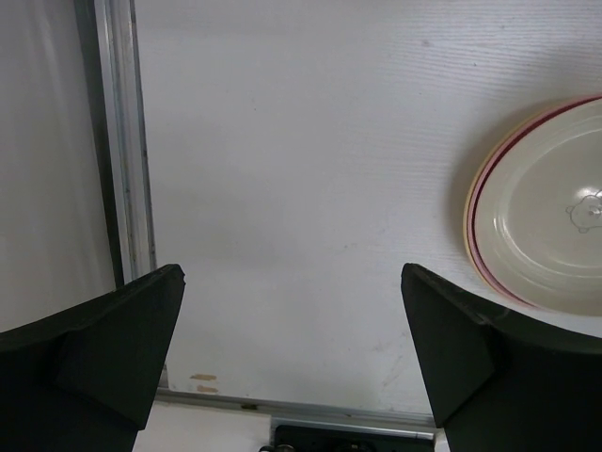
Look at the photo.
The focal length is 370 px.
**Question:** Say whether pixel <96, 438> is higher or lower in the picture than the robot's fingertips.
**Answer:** Lower

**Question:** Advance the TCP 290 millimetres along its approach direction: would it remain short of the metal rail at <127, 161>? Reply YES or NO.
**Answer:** NO

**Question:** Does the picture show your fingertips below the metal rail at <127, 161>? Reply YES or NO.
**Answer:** YES

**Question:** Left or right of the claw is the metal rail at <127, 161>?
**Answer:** Left

